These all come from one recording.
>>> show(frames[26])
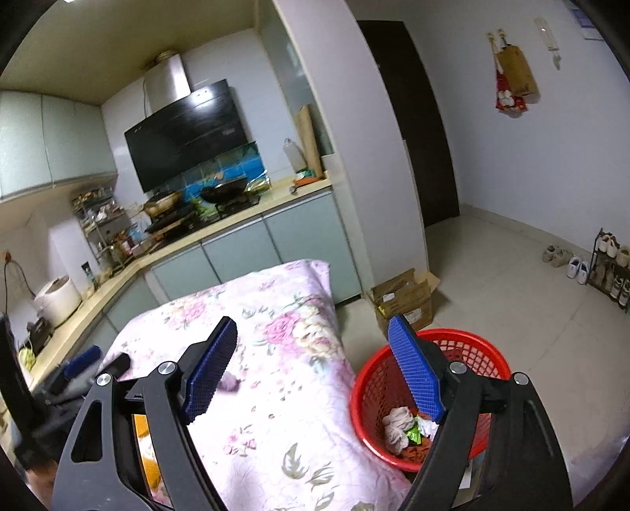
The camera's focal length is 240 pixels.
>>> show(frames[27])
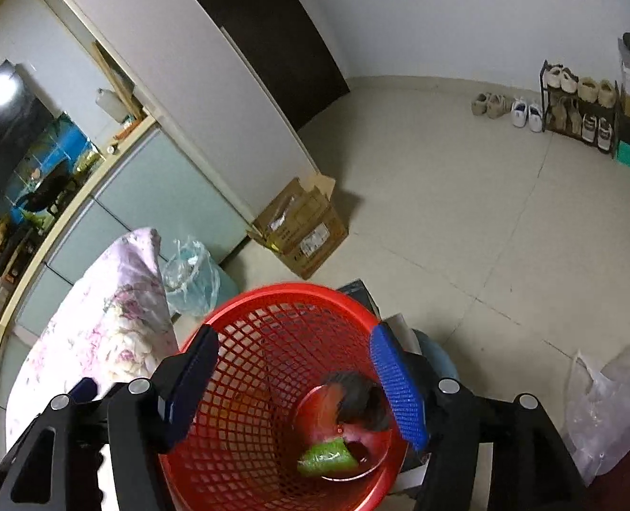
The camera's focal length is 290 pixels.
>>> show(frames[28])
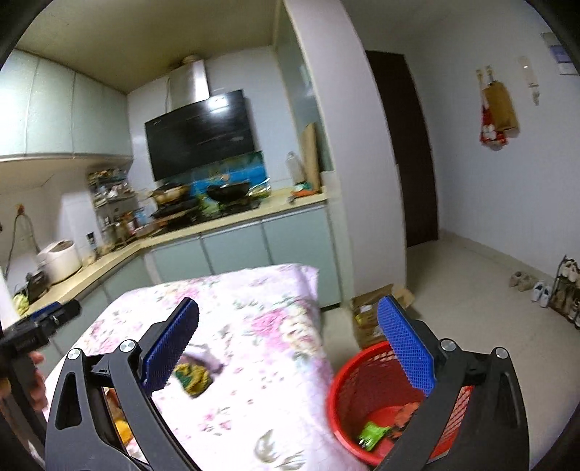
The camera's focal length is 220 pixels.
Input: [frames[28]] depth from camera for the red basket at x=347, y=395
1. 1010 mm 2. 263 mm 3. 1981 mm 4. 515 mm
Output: 2. 263 mm
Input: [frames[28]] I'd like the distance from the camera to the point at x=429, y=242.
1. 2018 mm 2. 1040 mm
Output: 1. 2018 mm
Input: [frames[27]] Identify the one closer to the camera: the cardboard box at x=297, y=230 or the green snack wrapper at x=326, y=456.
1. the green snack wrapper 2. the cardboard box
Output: 1. the green snack wrapper
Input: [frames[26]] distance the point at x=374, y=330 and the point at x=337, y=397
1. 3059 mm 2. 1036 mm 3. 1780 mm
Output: 2. 1036 mm
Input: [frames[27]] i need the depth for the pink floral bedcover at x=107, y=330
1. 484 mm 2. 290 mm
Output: 2. 290 mm
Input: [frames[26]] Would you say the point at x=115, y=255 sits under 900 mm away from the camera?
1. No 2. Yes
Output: 1. No
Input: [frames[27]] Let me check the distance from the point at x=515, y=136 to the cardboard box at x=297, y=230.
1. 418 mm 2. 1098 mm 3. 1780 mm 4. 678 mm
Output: 2. 1098 mm
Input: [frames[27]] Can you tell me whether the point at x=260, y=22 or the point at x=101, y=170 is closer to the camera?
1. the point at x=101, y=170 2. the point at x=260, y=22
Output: 1. the point at x=101, y=170
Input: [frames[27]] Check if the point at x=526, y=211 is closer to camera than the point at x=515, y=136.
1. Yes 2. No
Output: 1. Yes
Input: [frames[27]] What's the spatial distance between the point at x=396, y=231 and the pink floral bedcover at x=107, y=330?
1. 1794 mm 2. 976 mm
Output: 2. 976 mm
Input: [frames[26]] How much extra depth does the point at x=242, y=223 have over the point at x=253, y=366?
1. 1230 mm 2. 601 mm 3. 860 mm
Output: 3. 860 mm
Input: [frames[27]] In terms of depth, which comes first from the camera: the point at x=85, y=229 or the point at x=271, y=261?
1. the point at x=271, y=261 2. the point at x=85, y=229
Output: 2. the point at x=85, y=229
